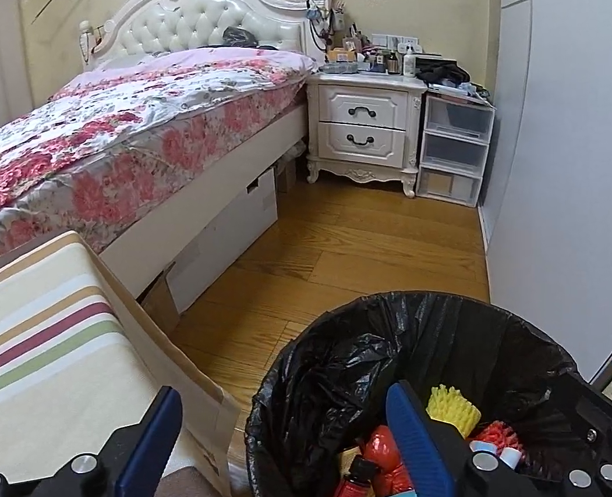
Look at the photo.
[INFO] white nightstand pixel: <363, 128>
